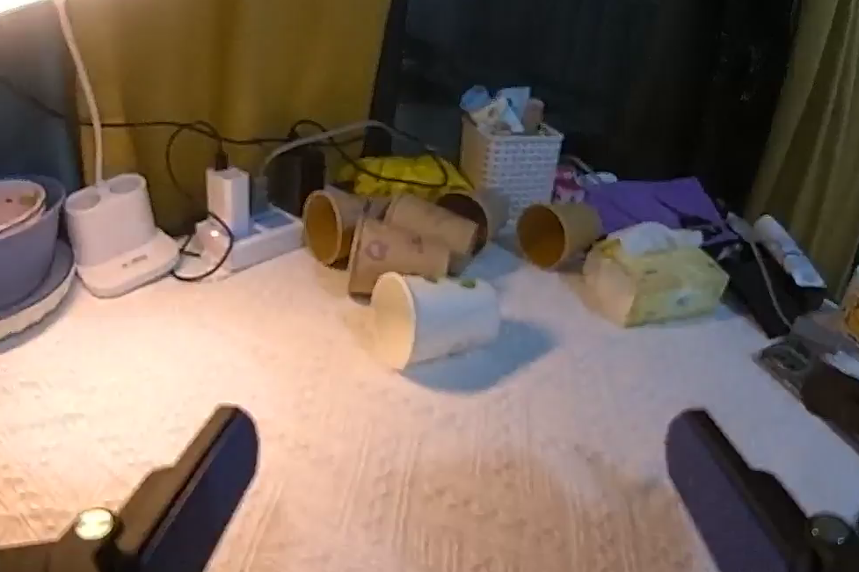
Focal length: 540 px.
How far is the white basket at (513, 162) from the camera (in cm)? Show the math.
True span ≈ 11.3 cm
Opposite edges: (462, 168), (555, 177)
Span in the image = √((555 - 462)² + (177 - 168)²) = 93 px
Distance from the camera = focal length · true span / span in the image = 540 · 11.3 / 93 = 65.6 cm
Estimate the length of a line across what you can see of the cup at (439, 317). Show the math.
True span ≈ 9.7 cm
Opposite edges: (374, 322), (499, 314)
Span in the image = √((499 - 374)² + (322 - 314)²) = 125 px
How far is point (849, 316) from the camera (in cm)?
46.4
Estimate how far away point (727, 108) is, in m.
1.027
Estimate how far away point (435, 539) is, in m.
0.273
